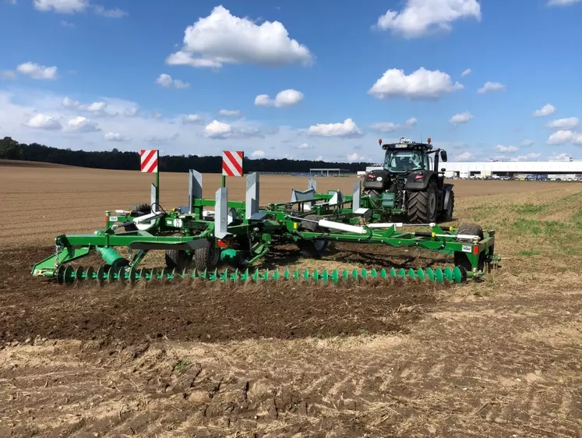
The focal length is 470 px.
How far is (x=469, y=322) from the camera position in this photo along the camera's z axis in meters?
4.34

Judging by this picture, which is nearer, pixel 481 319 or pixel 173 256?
pixel 481 319

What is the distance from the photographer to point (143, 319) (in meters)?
4.23

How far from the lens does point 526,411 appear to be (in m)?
2.77

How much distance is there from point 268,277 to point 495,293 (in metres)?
2.61

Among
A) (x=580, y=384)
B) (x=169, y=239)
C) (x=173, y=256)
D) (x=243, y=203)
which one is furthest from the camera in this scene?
(x=243, y=203)

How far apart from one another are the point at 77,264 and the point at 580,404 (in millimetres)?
6579

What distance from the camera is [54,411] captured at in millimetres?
2721

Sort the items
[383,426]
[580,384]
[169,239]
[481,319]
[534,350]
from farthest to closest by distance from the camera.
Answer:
[169,239] → [481,319] → [534,350] → [580,384] → [383,426]

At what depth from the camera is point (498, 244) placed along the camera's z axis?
29.6 feet

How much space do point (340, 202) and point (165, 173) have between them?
5198cm

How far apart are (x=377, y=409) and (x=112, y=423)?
150 cm

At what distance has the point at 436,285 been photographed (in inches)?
215

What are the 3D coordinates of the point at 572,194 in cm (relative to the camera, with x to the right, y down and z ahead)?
(1175, -103, 1967)

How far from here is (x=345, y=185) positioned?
143ft

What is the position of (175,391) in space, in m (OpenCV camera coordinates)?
(-0.73, 1.09, 2.97)

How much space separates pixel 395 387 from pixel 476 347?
1.05m

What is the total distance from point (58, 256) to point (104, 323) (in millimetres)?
1881

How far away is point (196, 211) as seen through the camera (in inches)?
295

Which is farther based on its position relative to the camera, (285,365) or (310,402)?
(285,365)

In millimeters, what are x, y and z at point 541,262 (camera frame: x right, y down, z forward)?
(3829, 662, 7211)

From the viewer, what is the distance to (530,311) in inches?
184

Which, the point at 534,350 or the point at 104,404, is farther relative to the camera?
the point at 534,350
